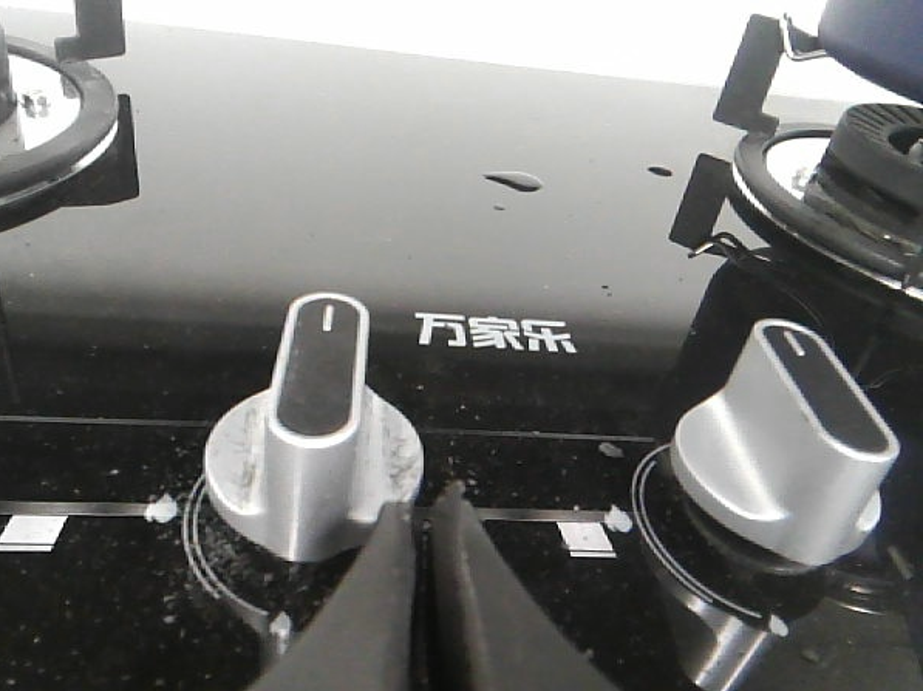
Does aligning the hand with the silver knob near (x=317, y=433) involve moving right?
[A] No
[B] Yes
[A] No
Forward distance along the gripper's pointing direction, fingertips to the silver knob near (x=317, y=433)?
0.013 m.
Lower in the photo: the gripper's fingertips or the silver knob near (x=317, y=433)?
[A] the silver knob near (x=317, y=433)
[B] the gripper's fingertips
[B] the gripper's fingertips
